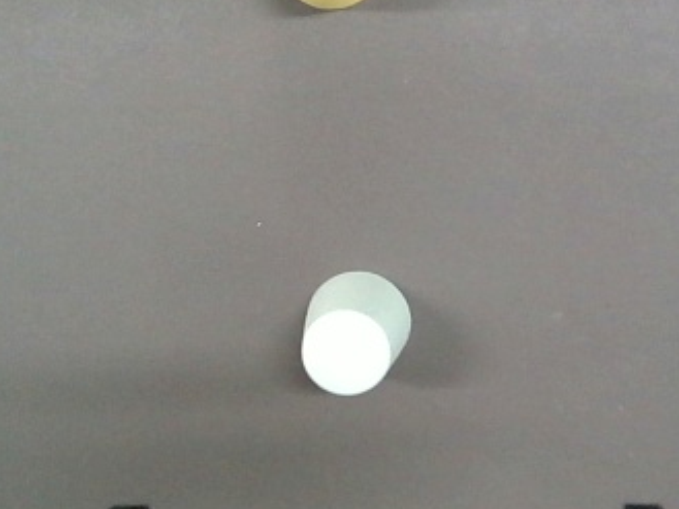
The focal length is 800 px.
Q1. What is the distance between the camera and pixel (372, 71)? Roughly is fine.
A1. I'd estimate 560 millimetres.

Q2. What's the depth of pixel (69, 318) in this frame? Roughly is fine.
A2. It's roughly 617 millimetres from the lens.

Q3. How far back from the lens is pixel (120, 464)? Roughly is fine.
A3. I'd estimate 632 millimetres.

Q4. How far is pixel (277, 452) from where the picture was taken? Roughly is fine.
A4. Close to 616 millimetres.

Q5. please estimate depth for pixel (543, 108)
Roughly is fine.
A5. The camera is 549 millimetres from pixel (543, 108).

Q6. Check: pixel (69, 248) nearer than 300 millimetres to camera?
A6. No

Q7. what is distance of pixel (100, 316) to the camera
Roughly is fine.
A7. I'd say 614 millimetres.

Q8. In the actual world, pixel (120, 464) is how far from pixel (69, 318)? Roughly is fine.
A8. Straight line: 120 millimetres.

